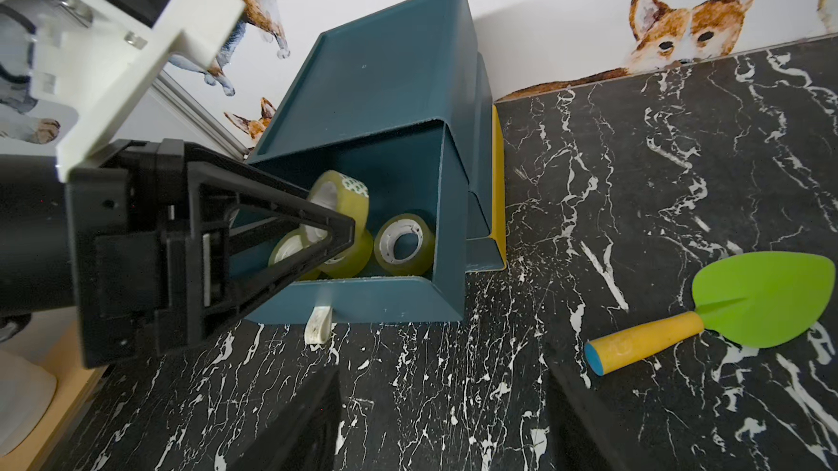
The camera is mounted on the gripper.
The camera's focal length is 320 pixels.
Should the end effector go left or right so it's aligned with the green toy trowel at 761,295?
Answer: My answer: right.
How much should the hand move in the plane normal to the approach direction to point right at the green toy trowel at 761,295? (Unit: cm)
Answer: It's 27.5cm right and 10.7cm down.
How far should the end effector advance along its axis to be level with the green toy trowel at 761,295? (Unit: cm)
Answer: 15.4cm from the fingertips.
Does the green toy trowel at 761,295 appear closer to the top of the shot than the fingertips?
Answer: Yes.
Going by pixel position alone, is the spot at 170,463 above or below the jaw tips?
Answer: In the camera image, the spot at 170,463 is below the jaw tips.
